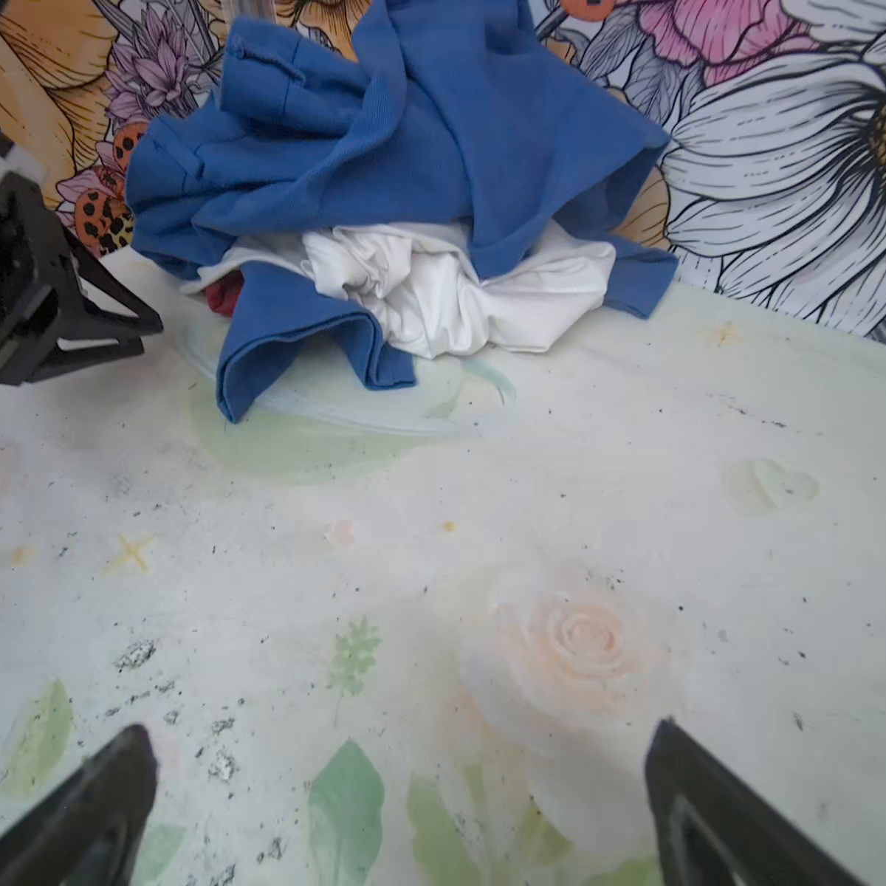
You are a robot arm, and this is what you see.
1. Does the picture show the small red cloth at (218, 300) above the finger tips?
Yes.
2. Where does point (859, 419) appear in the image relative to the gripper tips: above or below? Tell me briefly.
In the image, point (859, 419) is above the gripper tips.
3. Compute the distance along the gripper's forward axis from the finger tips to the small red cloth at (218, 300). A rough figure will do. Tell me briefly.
Still 352 mm.
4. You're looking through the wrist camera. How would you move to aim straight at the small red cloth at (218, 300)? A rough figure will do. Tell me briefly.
Approximately 141 mm left and 21 mm up.
